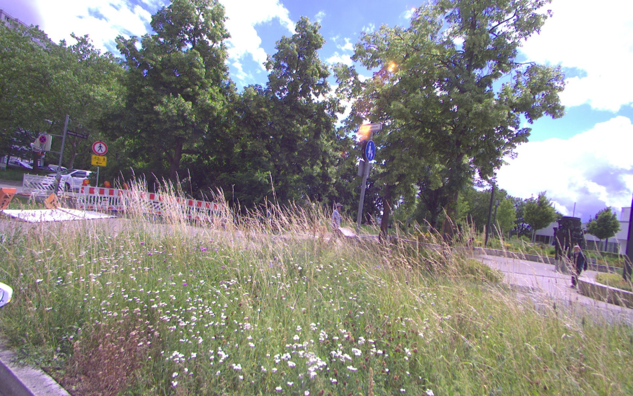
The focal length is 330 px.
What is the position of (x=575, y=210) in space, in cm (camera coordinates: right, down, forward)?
(3707, 52, 4680)

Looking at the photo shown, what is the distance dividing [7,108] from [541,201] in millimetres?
49438

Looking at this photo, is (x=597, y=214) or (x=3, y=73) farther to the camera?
(x=597, y=214)

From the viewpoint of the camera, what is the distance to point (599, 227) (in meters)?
32.0

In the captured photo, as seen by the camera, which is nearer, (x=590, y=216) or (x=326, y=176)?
(x=326, y=176)

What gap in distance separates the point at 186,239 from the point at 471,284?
4.36 metres

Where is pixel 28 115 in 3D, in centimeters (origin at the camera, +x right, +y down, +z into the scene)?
(-2356, -717, 2651)

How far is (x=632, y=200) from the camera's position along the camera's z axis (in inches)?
403

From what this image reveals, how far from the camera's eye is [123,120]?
52.3ft

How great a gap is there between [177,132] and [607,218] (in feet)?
124

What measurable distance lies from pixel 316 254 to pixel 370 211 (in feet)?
142

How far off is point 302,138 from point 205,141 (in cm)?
540

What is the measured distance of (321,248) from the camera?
17.3 ft

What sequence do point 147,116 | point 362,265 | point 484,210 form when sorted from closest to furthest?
1. point 362,265
2. point 147,116
3. point 484,210

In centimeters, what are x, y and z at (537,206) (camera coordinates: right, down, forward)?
(2134, -7, 3160)

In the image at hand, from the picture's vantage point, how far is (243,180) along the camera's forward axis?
1598 centimetres

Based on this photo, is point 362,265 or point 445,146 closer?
point 362,265

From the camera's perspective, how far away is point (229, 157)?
685 inches

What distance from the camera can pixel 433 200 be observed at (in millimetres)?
28391

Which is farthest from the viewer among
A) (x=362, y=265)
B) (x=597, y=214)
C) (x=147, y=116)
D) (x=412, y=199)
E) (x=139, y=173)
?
(x=597, y=214)

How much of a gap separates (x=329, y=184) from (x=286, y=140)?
145 inches

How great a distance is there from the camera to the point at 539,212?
3084 cm

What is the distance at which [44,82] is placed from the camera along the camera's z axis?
29337 mm
